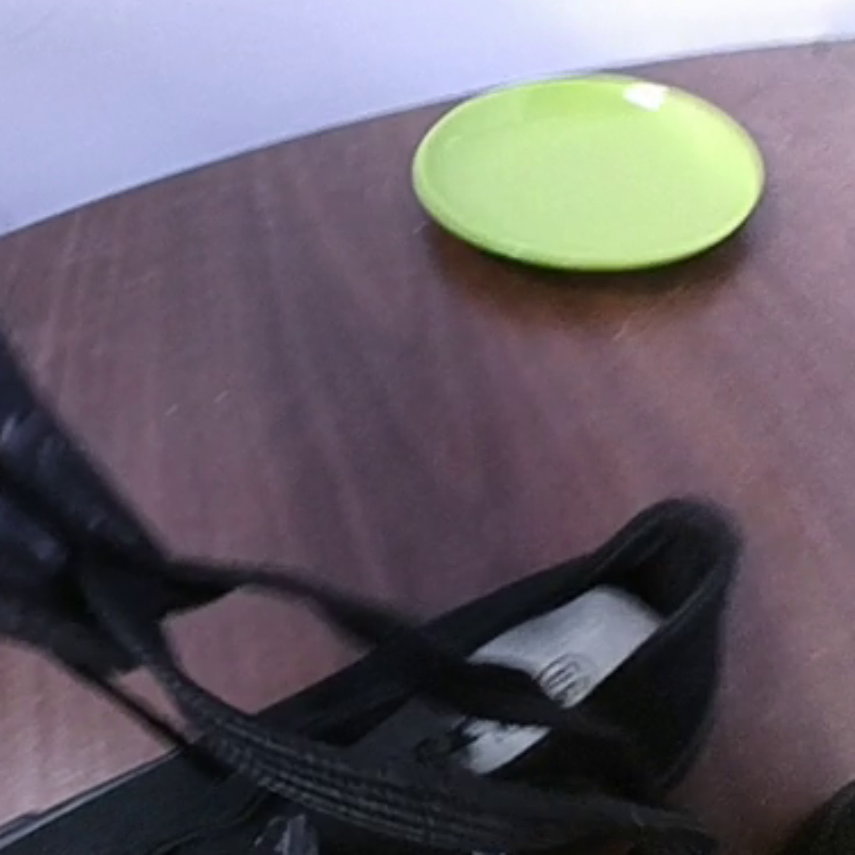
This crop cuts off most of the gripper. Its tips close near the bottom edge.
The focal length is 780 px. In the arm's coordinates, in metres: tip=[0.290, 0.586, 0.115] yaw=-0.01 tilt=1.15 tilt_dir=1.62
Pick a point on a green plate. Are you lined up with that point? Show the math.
Green plate: pixel (589, 172)
Where the gripper would land if lowered straight down: (390, 848)
Gap right in the image ~ 0.085 m
Gap up in the image ~ 0.284 m
Image right, in the arm's axes = (cos(yaw), sin(yaw)) = (cos(-0.01), sin(-0.01)) = (1.000, -0.010)
Image up, in the arm's axes = (-sin(yaw), cos(yaw)) = (0.010, 1.000)
Move = gap right * image right + gap up * image up = 0.085 * (1.000, -0.010) + 0.284 * (0.010, 1.000) = (0.088, 0.283) m
Goal = tip + move = (0.290, 0.586) + (0.088, 0.283) = (0.378, 0.869) m
Length of the move = sqrt(0.088**2 + 0.283**2) = 0.296 m
Lined up (within 0.02 m)? 0.296 >= 0.02, so no
